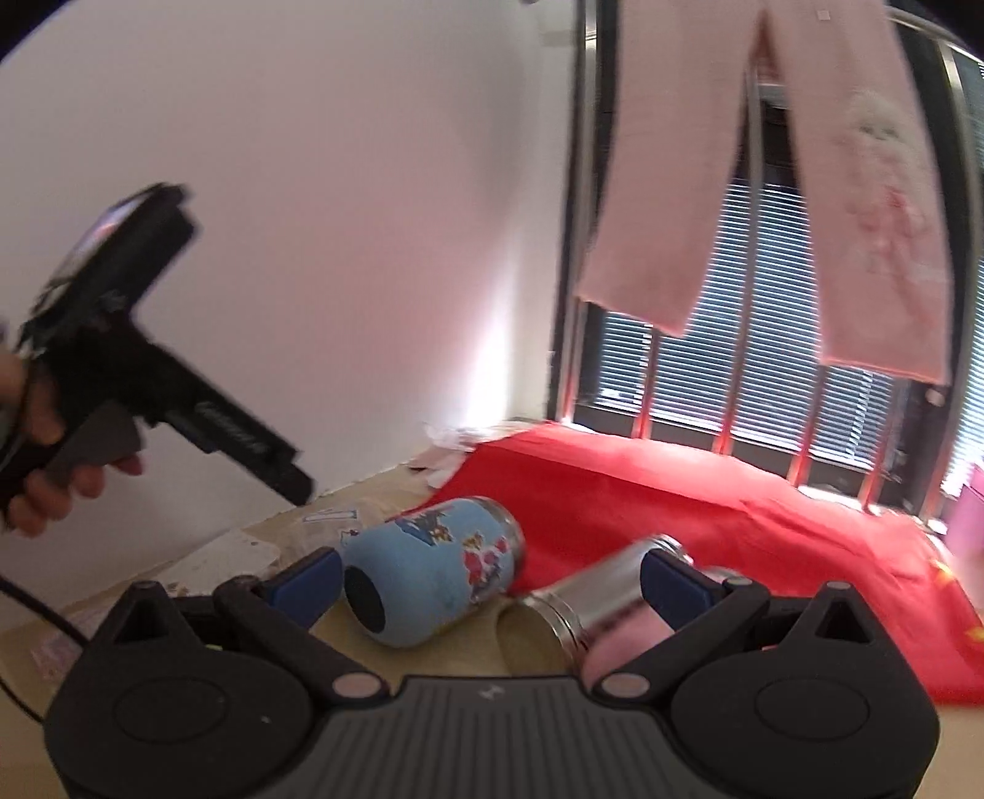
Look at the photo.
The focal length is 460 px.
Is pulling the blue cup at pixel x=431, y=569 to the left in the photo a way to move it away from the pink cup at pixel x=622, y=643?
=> Yes.
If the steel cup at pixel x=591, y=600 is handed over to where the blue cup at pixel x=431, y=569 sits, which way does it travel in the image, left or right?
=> Left.
